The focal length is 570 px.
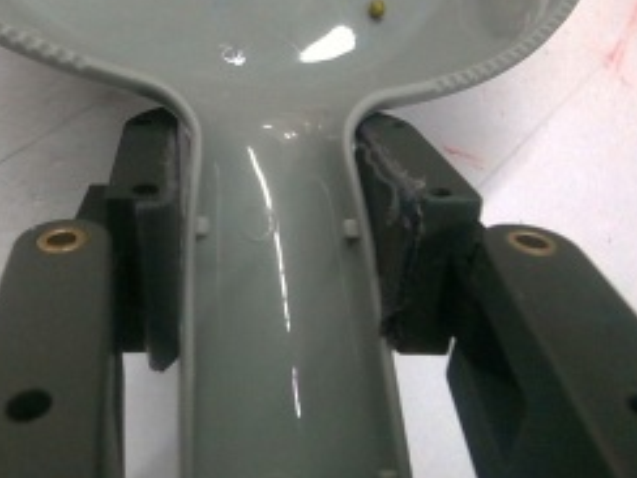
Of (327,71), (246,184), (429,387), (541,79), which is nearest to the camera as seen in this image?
(246,184)

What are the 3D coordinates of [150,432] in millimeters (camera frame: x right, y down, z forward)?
(-38, 44, 126)

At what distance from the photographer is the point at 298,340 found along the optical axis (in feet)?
0.28

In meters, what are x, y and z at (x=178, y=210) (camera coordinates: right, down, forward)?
(-0.021, -0.004, 0.082)

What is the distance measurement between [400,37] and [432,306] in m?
0.08

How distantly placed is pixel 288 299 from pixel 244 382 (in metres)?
0.01

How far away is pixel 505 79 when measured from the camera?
19.6cm

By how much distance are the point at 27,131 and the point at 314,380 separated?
0.369 feet

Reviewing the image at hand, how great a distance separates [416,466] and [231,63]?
0.335 feet

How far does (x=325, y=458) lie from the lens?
0.08 meters

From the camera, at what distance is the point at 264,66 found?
0.407ft

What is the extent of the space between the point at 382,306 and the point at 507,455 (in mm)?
26

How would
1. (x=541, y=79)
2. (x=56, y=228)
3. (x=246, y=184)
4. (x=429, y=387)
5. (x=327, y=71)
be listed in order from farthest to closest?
(x=541, y=79), (x=429, y=387), (x=327, y=71), (x=246, y=184), (x=56, y=228)

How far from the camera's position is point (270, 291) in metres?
0.09

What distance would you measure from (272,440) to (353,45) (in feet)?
0.30

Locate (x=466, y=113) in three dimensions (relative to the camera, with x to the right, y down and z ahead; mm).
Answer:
(46, -40, 187)

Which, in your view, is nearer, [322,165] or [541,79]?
[322,165]

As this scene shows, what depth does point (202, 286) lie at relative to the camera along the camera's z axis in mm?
86

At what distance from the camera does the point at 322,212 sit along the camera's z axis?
0.09 meters

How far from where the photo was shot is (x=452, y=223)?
8.1 cm

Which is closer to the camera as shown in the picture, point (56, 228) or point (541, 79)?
point (56, 228)

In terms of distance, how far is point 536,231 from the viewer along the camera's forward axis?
0.09 m

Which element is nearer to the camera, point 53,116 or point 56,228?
point 56,228
